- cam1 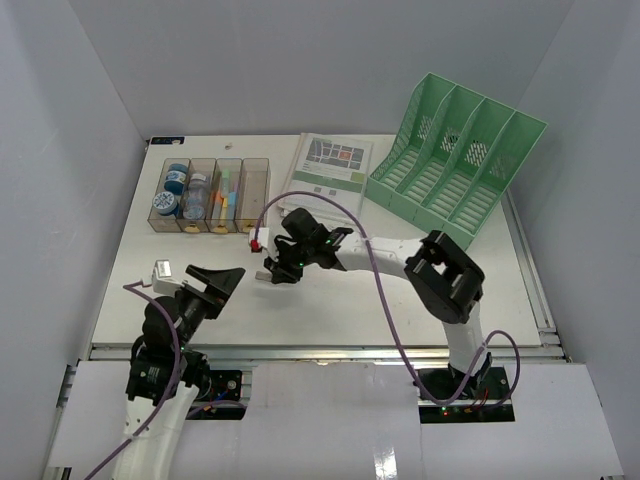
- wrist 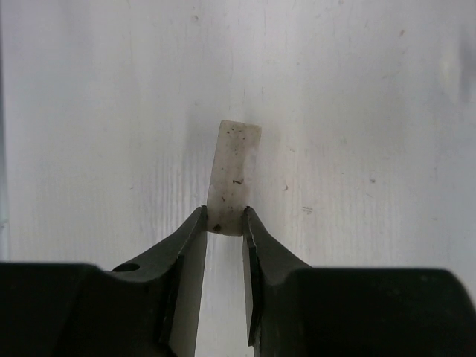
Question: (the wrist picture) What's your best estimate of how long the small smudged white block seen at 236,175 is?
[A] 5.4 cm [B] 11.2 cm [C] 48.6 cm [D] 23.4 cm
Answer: A

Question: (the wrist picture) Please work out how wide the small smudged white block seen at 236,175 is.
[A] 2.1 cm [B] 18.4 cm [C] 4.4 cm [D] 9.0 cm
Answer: A

